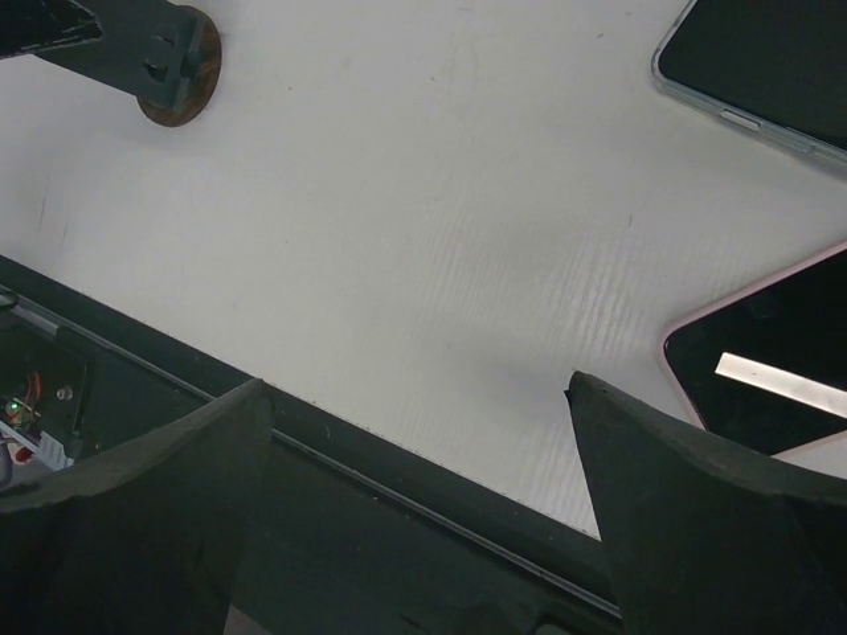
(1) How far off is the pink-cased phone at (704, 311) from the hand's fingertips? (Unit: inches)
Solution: 6.5 inches.
